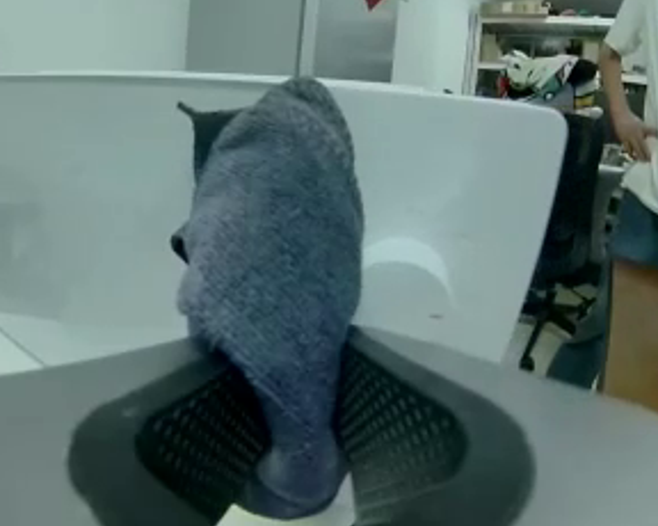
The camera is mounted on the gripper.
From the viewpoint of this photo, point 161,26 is thirty-seven inches away.
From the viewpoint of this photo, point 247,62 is thirty-three inches away.
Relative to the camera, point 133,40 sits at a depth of thirty-five inches.
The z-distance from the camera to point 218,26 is thirty-three inches.
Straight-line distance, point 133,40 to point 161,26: five inches.
